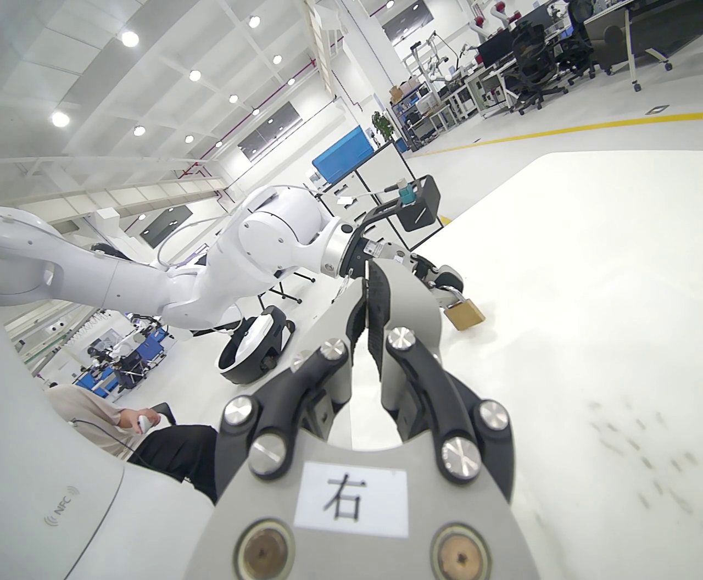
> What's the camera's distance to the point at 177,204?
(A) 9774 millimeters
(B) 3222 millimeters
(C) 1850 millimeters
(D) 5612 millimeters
D
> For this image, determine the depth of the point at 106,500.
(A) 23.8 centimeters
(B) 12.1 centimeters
A
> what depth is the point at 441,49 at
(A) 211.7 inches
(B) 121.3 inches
A
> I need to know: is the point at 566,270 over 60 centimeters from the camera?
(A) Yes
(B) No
B
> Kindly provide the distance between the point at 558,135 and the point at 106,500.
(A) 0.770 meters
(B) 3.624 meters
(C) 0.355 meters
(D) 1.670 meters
B
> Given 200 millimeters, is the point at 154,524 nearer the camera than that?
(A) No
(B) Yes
A
